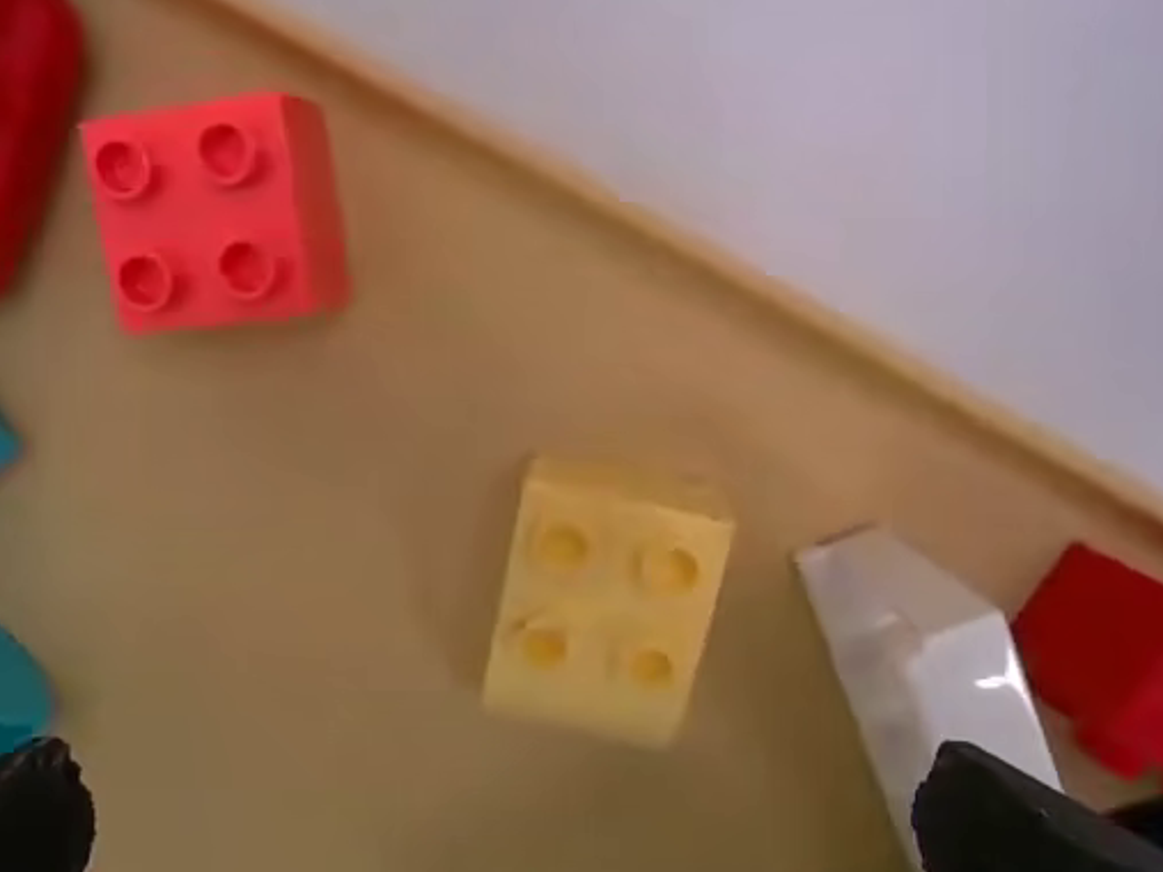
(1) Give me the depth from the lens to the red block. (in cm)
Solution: 13.2cm
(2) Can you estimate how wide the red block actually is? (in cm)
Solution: 3.6cm
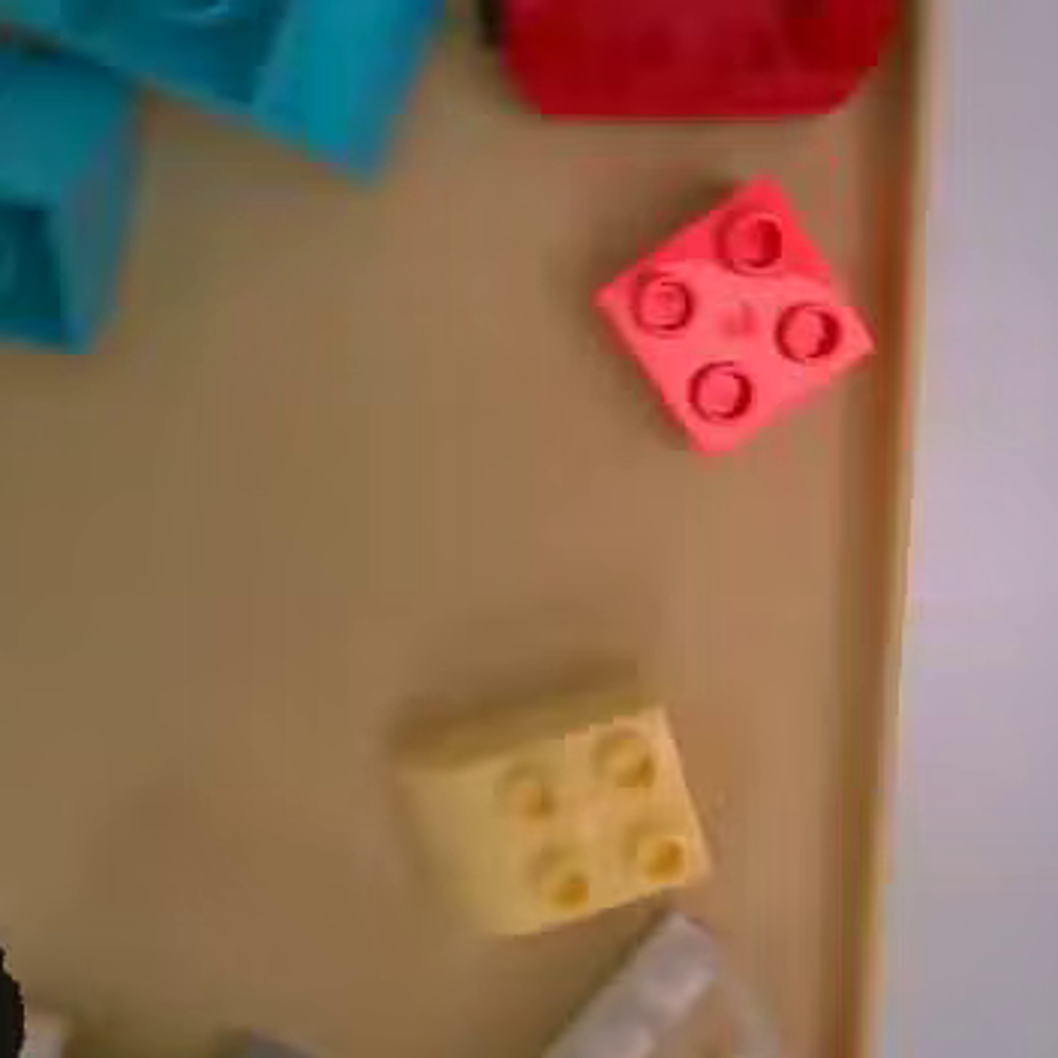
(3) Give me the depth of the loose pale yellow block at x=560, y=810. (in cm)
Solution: 19.5cm
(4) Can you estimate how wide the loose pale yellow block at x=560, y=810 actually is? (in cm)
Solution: 4.6cm
